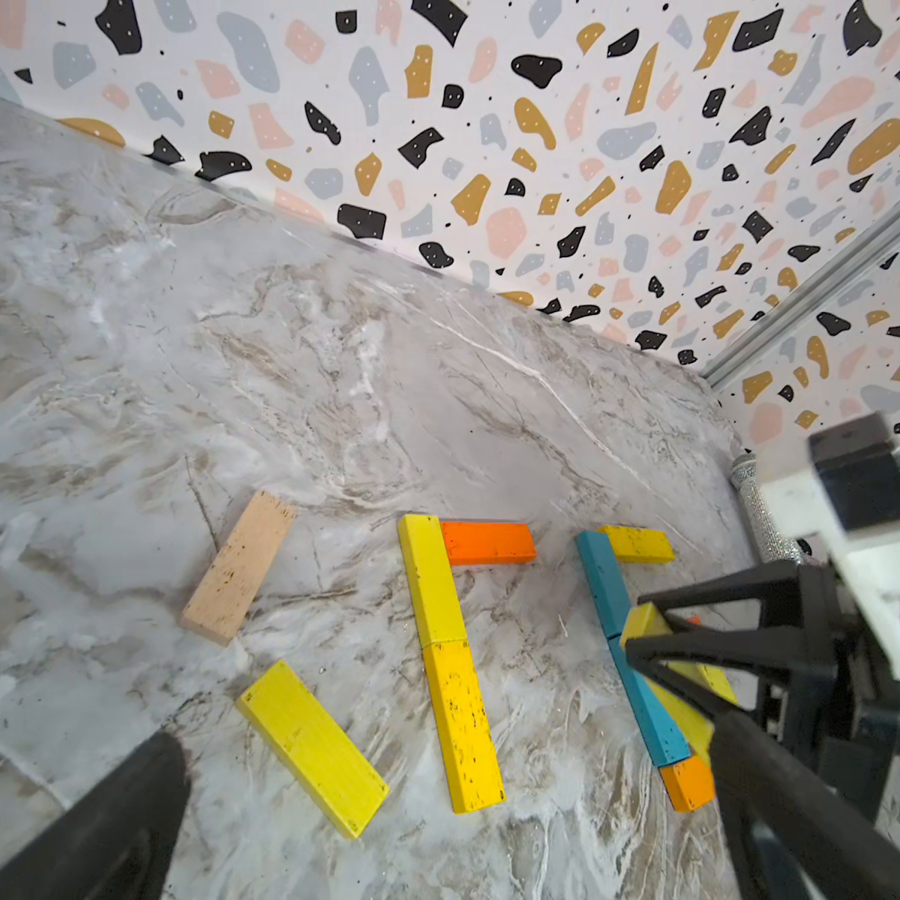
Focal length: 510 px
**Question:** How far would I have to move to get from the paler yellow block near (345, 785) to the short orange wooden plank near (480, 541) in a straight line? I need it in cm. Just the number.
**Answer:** 18.4

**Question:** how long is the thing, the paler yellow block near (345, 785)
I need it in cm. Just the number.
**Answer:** 8.8

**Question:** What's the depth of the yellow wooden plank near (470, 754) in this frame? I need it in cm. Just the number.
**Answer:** 30.1

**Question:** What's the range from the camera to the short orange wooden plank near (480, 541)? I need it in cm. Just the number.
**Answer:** 39.2

